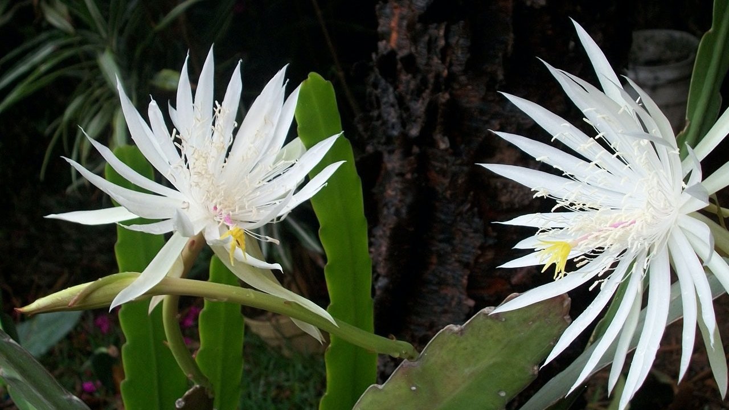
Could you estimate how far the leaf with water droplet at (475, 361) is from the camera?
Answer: 428 mm
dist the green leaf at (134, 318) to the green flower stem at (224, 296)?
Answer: 140 mm
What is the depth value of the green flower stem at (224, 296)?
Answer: 401 mm
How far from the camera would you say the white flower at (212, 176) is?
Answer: 437 mm
